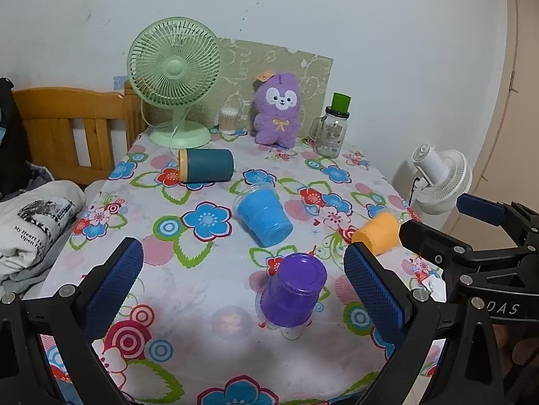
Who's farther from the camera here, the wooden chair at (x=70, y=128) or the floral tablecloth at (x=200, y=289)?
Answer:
wooden chair
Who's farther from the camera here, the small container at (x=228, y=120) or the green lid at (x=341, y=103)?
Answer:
small container
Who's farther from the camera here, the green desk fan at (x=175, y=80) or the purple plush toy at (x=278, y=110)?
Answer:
purple plush toy
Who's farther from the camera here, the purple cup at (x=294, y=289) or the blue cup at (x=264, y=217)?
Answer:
blue cup
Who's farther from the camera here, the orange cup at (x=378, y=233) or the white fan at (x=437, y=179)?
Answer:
white fan
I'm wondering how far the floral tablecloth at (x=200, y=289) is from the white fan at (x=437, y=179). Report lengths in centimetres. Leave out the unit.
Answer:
90.5
